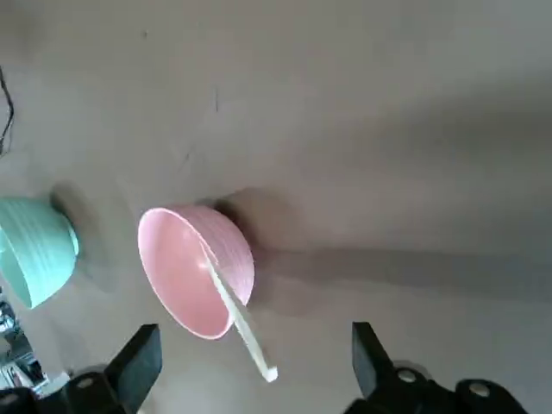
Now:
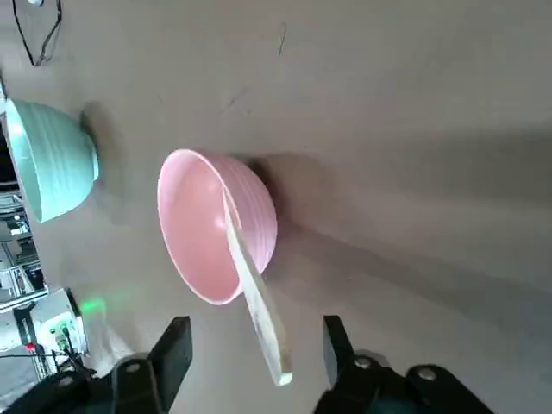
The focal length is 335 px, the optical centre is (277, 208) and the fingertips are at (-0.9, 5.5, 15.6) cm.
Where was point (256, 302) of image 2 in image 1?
[240, 323]
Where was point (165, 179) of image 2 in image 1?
[143, 239]
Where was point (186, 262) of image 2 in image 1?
[180, 308]
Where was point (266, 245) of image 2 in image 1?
[245, 274]
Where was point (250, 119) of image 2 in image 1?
[205, 167]
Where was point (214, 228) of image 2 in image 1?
[197, 270]
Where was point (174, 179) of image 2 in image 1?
[151, 237]
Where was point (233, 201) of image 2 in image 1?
[206, 243]
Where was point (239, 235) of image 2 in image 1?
[218, 271]
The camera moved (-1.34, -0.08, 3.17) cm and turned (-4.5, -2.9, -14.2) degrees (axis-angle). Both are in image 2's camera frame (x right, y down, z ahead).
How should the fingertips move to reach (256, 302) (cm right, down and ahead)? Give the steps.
Same point in image 1: (240, 323)
Lens distortion: small
With the camera's turn undone = (240, 323) rotated by (4.5, 2.9, 14.2) degrees = (234, 284)
Shift in x = 234 - 256 = -22 px
Pixels from centre = 234 - 277 = -43 px
Depth = (focal length × move right - pixels from centre × move ahead) / shift = (335 × (-1.34) - (-43) × 3.17) / (-22) = (-448.9 - (-136.31)) / (-22) = -312.59 / (-22) = 14.2 cm
Right of the camera = (x - centre x) × depth / focal length = (256 - 277) × 14.2 / 335 = -0.9 cm
Down from the camera = (y - centre y) × depth / focal length = (302 - 208) × 14.2 / 335 = 4.0 cm
Offset = (right, down, depth) - fingertips = (-0.9, 4.0, 14.2) - (-0.9, 5.5, 15.6) = (0.0, -1.5, -1.4) cm
If I closed now, would that point be between the fingertips? maybe
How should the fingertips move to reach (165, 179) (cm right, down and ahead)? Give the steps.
Same point in image 1: (143, 239)
Lens distortion: small
With the camera's turn undone = (143, 239) rotated by (4.5, 2.9, 14.2) degrees = (162, 181)
Shift in x = 162 - 165 = -3 px, too small to triangulate
Estimated depth ≈ 27.7 cm
Right of the camera = (x - centre x) × depth / focal length = (165 - 277) × 27.7 / 335 = -9.3 cm
Down from the camera = (y - centre y) × depth / focal length = (179 - 208) × 27.7 / 335 = -2.4 cm
Offset = (right, down, depth) - fingertips = (-9.3, -2.4, 27.7) - (-0.9, 5.5, 15.6) = (-8.4, -7.9, 12.1) cm
If I closed now, would that point be between the fingertips? no
